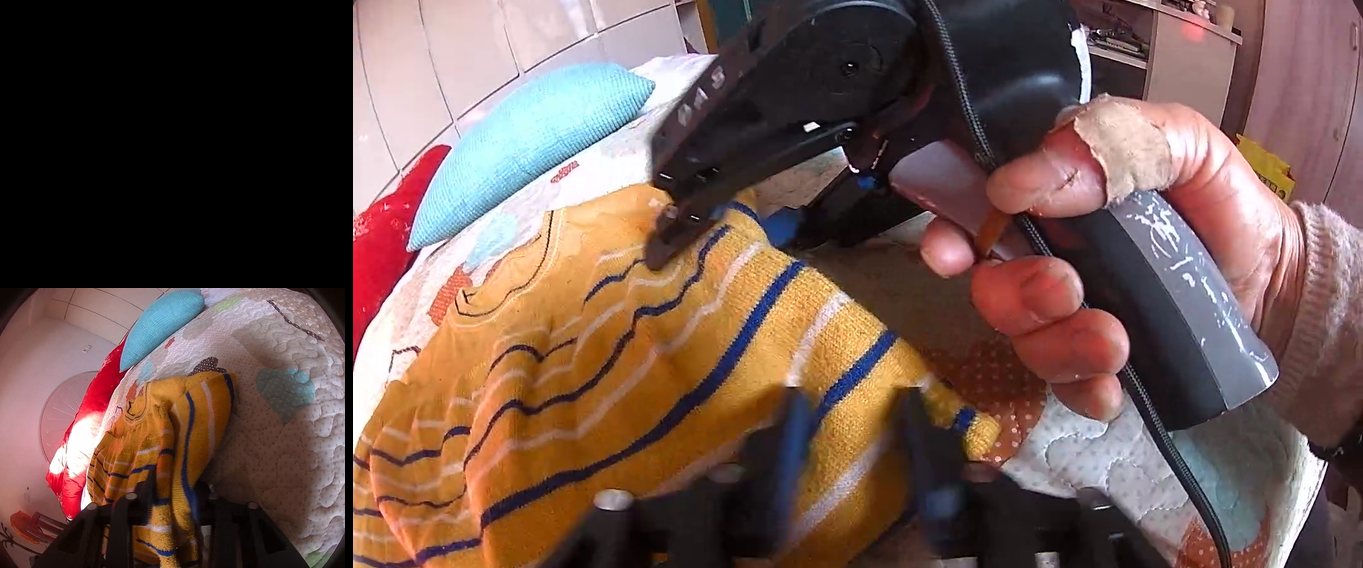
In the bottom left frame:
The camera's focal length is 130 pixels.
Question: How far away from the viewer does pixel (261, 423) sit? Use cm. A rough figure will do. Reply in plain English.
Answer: Approximately 9 cm.

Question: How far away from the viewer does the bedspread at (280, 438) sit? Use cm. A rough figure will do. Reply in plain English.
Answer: Approximately 7 cm.

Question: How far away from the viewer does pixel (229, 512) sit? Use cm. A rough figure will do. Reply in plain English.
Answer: Approximately 7 cm.

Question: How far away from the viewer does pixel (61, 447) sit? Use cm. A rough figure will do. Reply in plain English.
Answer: Approximately 87 cm.

